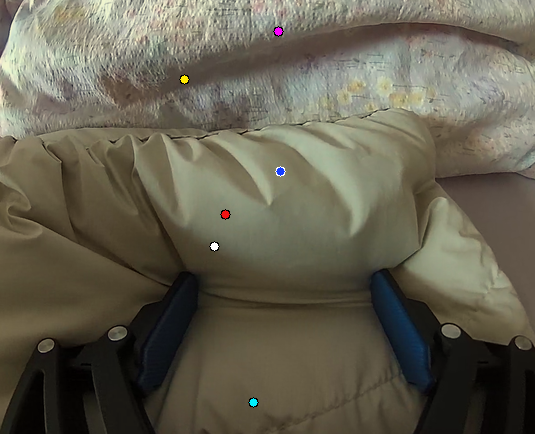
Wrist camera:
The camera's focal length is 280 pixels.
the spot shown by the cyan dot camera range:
0.084 m.
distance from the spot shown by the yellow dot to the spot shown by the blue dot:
0.098 m.
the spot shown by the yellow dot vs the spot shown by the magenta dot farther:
The spot shown by the yellow dot.
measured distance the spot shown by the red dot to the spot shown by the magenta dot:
0.100 m.
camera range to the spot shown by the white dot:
0.106 m.
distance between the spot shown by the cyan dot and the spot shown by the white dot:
0.062 m.
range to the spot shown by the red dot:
0.101 m.
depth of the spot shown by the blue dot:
0.104 m.
